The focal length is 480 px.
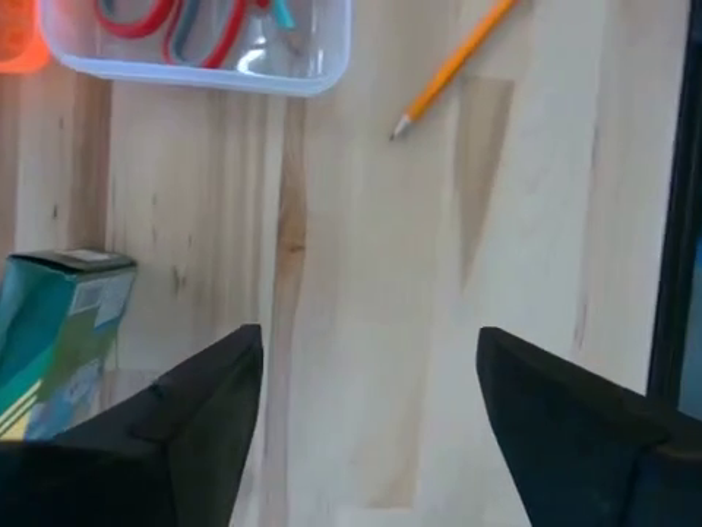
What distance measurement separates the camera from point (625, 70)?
10.95 inches

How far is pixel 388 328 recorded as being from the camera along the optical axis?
27.0cm

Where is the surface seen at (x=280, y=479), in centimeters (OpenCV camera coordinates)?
(-4.1, 12.3, 26.7)

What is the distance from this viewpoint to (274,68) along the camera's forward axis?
0.249 m

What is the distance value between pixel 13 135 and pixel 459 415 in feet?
0.936

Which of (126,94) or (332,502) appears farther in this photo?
(332,502)

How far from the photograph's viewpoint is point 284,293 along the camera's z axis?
0.260 meters

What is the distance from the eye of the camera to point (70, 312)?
176mm

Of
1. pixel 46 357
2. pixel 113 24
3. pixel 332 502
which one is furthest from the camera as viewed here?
pixel 332 502

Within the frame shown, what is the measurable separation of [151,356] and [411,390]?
146 mm

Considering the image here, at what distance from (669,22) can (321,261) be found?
0.807 feet

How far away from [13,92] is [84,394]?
155 millimetres

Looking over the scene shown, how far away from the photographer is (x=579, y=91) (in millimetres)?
275

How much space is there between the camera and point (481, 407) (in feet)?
0.925

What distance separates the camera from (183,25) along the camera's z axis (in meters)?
0.240

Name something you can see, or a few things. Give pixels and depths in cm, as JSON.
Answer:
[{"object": "green box", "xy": [47, 344], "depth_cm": 17.1}]

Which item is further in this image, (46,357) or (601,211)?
(601,211)

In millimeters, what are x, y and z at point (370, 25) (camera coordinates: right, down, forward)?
(10, -128, 255)
